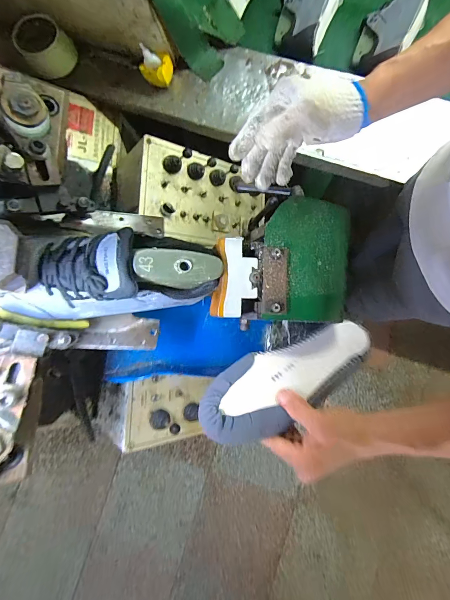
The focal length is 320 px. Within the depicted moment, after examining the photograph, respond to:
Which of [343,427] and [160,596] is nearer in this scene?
[343,427]

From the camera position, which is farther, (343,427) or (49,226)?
(49,226)

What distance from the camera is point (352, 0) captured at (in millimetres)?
750

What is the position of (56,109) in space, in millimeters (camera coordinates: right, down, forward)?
(-204, -239, 401)

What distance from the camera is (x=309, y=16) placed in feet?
2.34

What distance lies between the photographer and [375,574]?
4.637ft

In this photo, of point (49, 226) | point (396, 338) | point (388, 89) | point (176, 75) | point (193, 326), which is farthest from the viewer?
point (396, 338)

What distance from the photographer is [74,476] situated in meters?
1.56

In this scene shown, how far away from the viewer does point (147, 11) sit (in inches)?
24.81

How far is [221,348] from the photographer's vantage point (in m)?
0.70

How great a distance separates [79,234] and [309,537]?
1567 millimetres

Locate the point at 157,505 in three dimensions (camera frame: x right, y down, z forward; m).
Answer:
(-0.262, 0.844, 1.507)

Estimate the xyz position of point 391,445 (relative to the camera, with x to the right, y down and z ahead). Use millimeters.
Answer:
(198, 165, 378)

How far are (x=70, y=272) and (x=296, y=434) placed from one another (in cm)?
34.3

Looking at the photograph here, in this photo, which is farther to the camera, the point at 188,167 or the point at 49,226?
the point at 188,167

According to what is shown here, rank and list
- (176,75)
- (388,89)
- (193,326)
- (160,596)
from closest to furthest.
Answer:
(388,89) < (193,326) < (176,75) < (160,596)

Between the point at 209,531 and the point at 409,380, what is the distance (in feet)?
3.45

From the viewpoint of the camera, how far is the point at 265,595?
1429mm

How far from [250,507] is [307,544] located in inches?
10.78

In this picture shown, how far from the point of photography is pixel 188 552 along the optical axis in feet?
4.92

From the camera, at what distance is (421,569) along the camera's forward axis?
138.9 centimetres

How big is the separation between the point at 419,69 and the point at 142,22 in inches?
25.05

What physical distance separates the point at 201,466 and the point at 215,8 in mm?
1613
